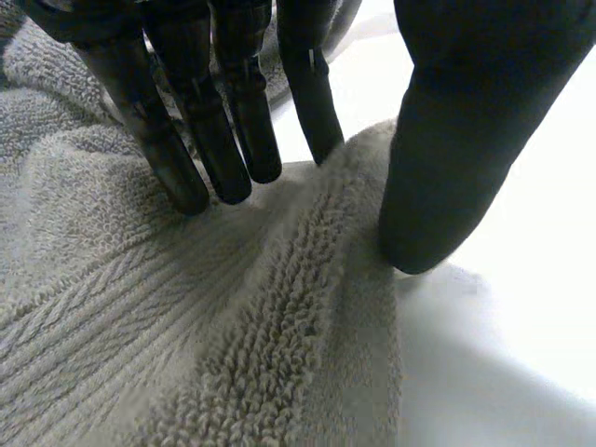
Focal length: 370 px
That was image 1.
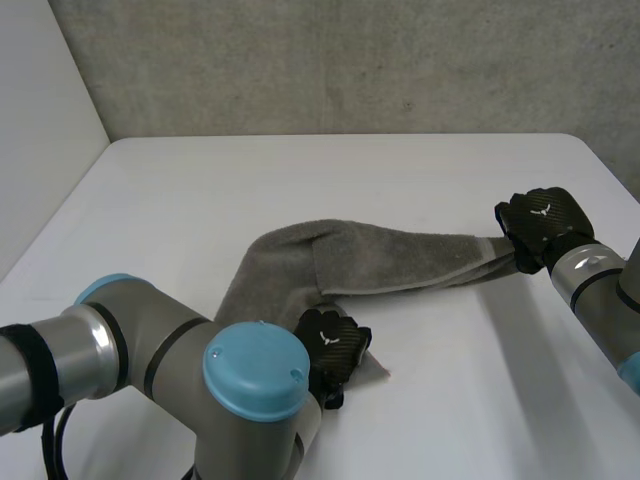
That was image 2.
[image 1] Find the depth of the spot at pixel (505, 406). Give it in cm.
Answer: 11.7 cm
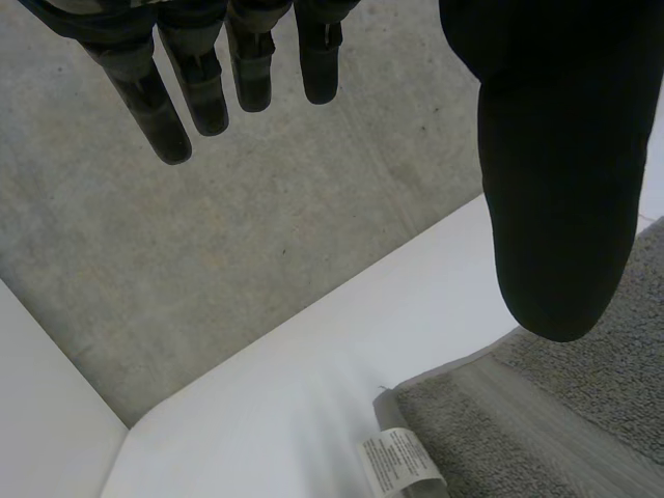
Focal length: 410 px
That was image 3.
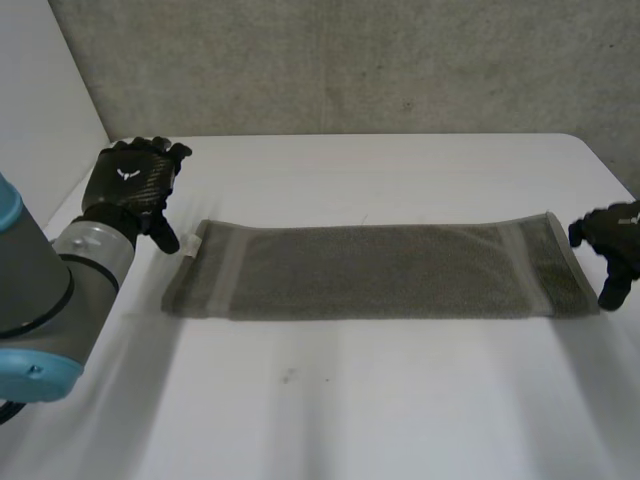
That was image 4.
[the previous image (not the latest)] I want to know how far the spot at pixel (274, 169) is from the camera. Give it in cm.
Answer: 64.1 cm
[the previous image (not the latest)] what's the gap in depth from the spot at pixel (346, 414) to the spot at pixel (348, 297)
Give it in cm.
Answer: 26.0 cm
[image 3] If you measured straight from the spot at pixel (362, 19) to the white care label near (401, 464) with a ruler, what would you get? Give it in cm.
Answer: 62.5 cm
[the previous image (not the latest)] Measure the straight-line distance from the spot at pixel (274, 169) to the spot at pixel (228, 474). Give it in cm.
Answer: 42.9 cm
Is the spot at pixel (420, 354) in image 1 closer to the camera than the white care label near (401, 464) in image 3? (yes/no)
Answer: yes
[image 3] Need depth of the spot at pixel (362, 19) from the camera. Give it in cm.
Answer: 63.6 cm
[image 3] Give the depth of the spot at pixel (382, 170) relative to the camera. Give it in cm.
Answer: 68.0 cm
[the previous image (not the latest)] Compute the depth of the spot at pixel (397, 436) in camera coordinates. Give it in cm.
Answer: 29.5 cm
